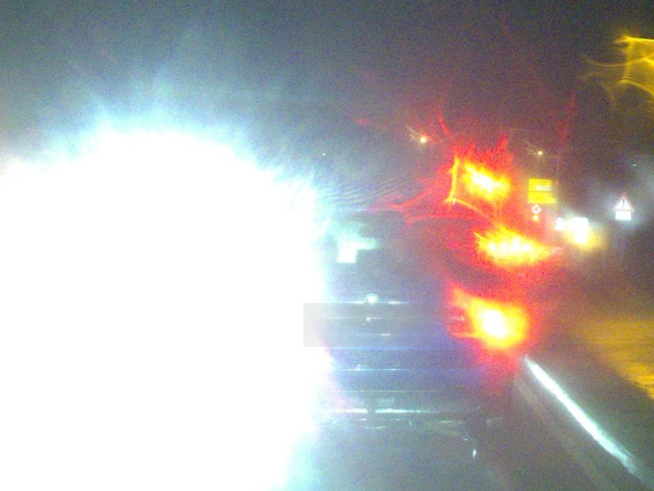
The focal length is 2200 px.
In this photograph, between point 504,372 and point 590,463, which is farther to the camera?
point 590,463

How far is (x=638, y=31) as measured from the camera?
44535 mm

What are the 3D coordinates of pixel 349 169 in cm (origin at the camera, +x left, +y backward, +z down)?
(-14, -1305, -45)

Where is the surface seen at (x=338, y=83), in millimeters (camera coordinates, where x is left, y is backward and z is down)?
(-72, -13127, -960)

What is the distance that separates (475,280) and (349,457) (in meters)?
1.28

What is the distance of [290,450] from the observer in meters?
13.1

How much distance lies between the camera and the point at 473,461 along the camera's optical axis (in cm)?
1288

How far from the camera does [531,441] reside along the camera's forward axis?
510 inches

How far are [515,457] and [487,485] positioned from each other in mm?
247

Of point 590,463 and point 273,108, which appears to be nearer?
point 273,108

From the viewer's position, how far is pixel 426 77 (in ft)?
42.0

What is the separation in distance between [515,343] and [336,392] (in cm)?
113

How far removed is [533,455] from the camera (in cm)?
1291

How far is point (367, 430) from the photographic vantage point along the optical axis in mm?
12968

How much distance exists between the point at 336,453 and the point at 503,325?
4.06ft

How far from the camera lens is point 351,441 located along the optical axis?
42.6 ft

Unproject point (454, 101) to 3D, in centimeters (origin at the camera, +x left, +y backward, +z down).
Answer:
(-75, -1293, -84)

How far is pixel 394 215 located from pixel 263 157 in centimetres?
87

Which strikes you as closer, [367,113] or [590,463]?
[367,113]

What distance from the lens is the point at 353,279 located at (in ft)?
42.6

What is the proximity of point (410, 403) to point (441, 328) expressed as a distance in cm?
47
